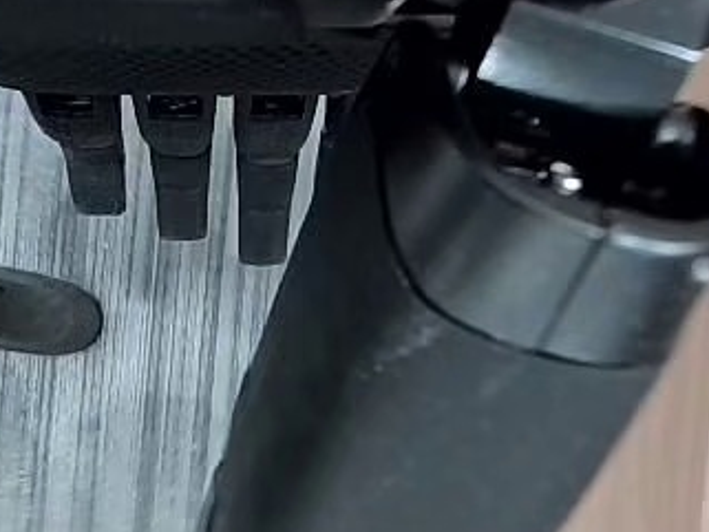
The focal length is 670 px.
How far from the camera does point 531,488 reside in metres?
0.070

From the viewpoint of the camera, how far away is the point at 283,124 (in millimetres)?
118

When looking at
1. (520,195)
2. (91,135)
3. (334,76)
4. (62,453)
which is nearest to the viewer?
(520,195)

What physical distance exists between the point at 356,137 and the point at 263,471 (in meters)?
0.038

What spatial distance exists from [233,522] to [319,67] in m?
0.054

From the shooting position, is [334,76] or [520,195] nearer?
[520,195]

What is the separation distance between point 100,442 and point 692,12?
0.564 m

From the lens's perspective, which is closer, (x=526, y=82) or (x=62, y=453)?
(x=526, y=82)

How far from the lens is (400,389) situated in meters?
0.064

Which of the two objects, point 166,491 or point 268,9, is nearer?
point 268,9

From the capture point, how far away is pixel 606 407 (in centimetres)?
6.5

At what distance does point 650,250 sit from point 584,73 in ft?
0.051

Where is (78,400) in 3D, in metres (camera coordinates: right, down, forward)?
(-0.226, 0.111, 0.530)

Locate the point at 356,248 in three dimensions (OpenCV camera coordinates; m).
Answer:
(0.000, -0.002, 0.062)

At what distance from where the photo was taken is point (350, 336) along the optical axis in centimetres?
6.3

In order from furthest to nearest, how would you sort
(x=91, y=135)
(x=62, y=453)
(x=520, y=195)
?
(x=62, y=453), (x=91, y=135), (x=520, y=195)

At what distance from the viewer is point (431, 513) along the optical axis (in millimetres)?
71

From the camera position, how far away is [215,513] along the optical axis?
8.5 cm

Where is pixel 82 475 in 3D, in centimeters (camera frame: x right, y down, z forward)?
(-22.4, 17.4, 53.9)

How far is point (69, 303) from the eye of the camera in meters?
0.499

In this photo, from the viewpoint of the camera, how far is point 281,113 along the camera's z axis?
0.112m

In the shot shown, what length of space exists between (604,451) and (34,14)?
6.8 cm
